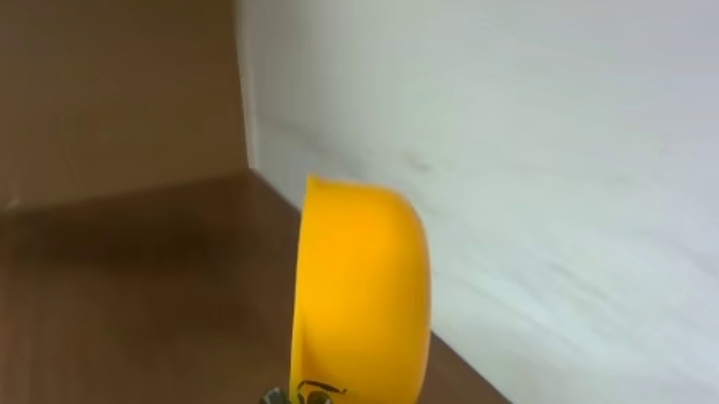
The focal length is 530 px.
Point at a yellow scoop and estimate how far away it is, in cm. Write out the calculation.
Pixel: (362, 264)
Edges: (296, 301), (428, 310)
Span in pixels = √((428 − 296)² + (310 − 301)²) = 132 px
Real span ≈ 2.6 cm
Distance from the camera = focal length × real span / span in pixels = 530 × 2.6 / 132 = 10.4 cm
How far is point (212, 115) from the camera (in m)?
0.948
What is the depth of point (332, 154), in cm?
70.7
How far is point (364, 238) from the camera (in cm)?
10.4
